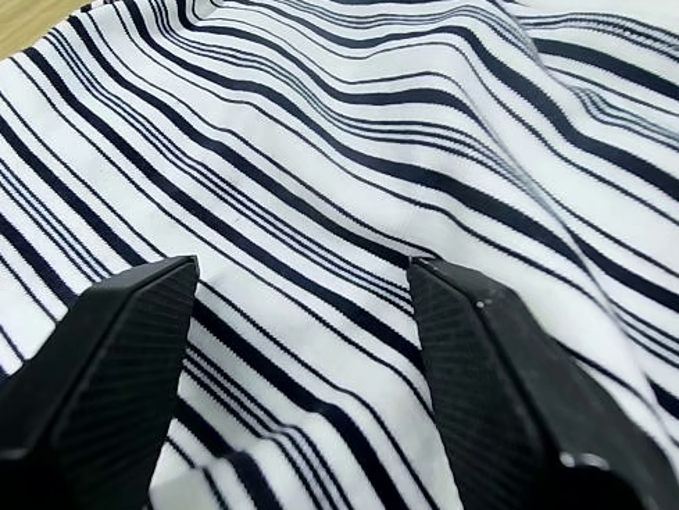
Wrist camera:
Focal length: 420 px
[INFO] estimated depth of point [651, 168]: 4.3 inches.
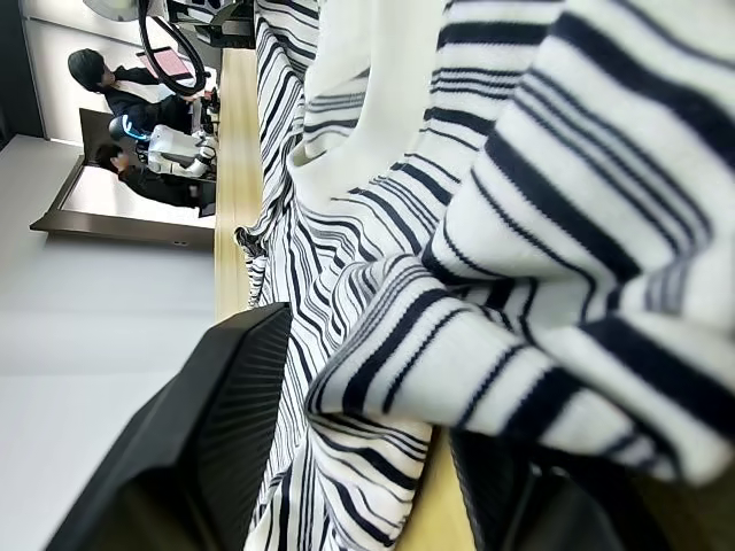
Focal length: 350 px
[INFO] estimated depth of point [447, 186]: 3.2 inches.
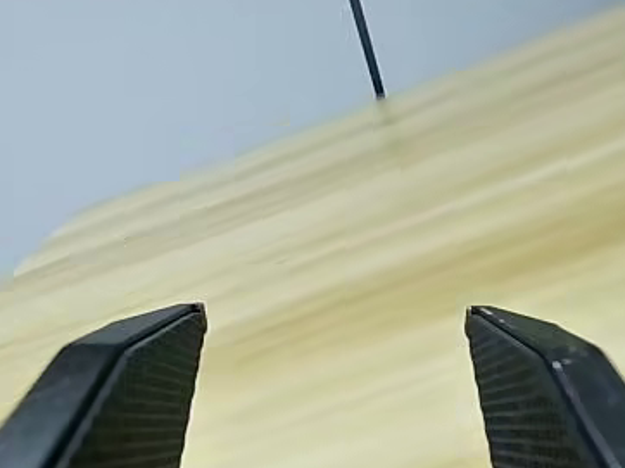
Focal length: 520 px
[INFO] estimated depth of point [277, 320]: 13.3 inches.
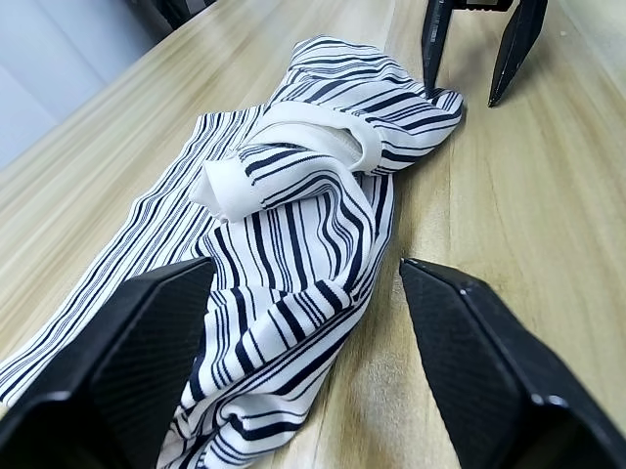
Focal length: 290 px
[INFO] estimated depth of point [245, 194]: 5.3 inches.
